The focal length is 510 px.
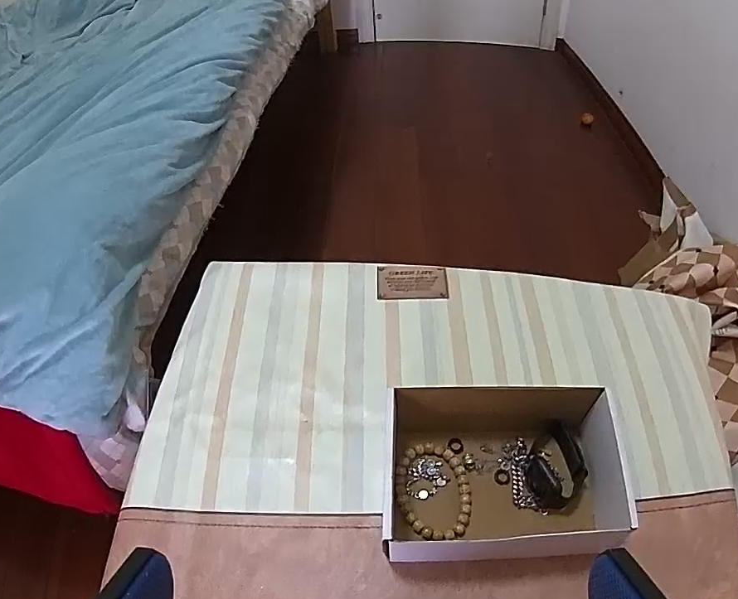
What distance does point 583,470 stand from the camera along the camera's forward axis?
373mm

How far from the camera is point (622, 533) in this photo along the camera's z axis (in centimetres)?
29.9

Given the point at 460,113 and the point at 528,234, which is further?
the point at 460,113

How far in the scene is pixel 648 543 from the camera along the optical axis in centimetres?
34.5

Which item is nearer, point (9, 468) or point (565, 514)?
point (565, 514)

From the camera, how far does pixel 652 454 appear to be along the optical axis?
40.0cm

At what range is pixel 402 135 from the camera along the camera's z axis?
1.617 metres

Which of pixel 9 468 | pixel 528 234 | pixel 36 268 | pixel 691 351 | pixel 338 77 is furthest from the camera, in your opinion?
pixel 338 77

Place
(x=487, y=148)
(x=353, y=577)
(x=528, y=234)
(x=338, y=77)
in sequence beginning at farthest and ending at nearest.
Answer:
(x=338, y=77), (x=487, y=148), (x=528, y=234), (x=353, y=577)

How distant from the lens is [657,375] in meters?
0.457

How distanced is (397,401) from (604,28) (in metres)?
1.942

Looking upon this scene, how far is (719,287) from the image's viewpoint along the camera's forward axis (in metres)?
0.771

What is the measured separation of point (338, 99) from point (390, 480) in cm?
174.6

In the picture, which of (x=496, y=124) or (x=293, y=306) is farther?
(x=496, y=124)

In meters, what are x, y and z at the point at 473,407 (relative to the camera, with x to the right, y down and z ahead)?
(0.083, 0.084, 0.393)

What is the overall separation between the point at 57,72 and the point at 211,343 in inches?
37.17

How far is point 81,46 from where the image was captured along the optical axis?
1110 millimetres

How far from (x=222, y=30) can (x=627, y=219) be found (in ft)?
3.751

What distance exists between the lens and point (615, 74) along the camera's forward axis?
5.362 ft

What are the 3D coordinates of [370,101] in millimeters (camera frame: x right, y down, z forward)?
(2, -744, 1800)

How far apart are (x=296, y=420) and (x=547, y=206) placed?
1132 mm

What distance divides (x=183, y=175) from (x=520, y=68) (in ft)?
6.197

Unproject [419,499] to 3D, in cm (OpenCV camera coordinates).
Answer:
(4.1, 16.0, 38.6)
